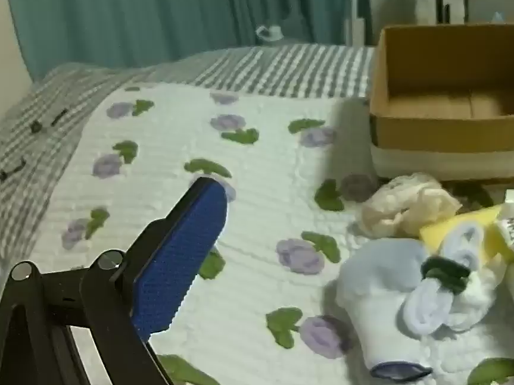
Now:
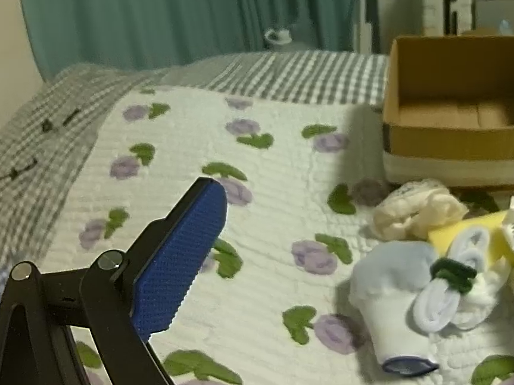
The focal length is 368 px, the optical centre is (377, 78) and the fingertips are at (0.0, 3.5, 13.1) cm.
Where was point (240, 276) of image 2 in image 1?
[222, 277]
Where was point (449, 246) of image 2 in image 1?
[442, 243]
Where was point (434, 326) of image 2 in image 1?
[426, 328]
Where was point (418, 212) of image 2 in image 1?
[408, 208]
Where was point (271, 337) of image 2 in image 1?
[254, 341]
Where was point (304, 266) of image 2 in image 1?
[290, 266]
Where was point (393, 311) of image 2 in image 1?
[382, 313]
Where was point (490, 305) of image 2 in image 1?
[485, 305]
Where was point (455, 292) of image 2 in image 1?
[448, 292]
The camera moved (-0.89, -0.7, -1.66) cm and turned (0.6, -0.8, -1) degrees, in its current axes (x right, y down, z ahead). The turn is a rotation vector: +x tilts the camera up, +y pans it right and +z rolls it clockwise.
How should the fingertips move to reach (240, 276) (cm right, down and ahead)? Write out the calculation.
Same point in image 1: (222, 277)
Lens distortion: too large to triangulate
Estimated depth ≈ 26.9 cm
Right of the camera ≈ -11.8 cm
Down from the camera ≈ 17.2 cm
From the fingertips = (right, down, depth) − fingertips = (-11.8, 17.2, 26.9) − (0.0, 3.5, 13.1) = (-11.8, 13.7, 13.8) cm
If I closed now, would that point be between the fingertips? no
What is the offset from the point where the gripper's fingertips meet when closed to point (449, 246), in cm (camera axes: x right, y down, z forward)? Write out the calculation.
Same point in image 1: (442, 243)
Lens distortion: too large to triangulate
Estimated depth ≈ 29.4 cm
Right of the camera ≈ 6.4 cm
Down from the camera ≈ 14.7 cm
From the fingertips = (right, down, depth) − fingertips = (6.4, 14.7, 29.4) − (0.0, 3.5, 13.1) = (6.4, 11.2, 16.3) cm
If I closed now, would that point be between the fingertips? no
